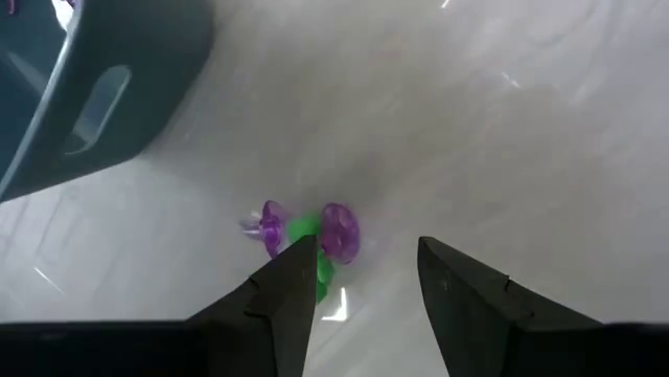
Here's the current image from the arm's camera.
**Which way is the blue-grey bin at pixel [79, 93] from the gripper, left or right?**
Left.

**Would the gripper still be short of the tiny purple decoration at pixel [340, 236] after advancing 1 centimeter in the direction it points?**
Yes.

